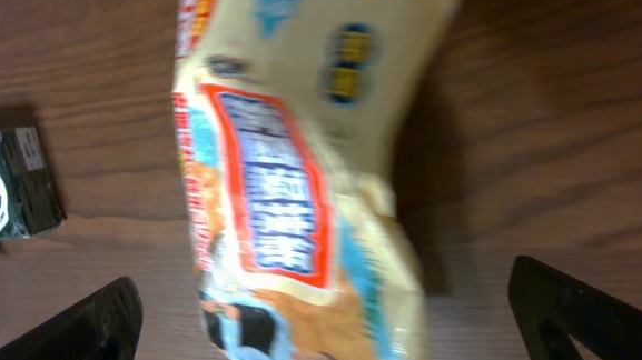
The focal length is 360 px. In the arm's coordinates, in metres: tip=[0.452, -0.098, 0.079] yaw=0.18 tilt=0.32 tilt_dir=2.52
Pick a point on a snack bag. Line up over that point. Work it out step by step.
Snack bag: pixel (306, 39)
Where the gripper would land: (334, 248)
Error right in the image ≈ -0.007 m
Error up in the image ≈ 0.068 m
Image right, in the arm's axes = (cos(yaw), sin(yaw)) = (cos(0.18), sin(0.18)) = (0.984, 0.179)
Image up, in the arm's axes = (-sin(yaw), cos(yaw)) = (-0.179, 0.984)
Move = error right · image right + error up · image up = -0.007 · (0.984, 0.179) + 0.068 · (-0.179, 0.984) = (-0.019, 0.066) m
New position = tip + move = (0.452, -0.098) + (-0.019, 0.066) = (0.433, -0.032) m
Distance to move = √((-0.019)² + 0.066²) = 0.069 m
Lined up before moving (within 0.02 m)? 0.069 ≥ 0.02, so no
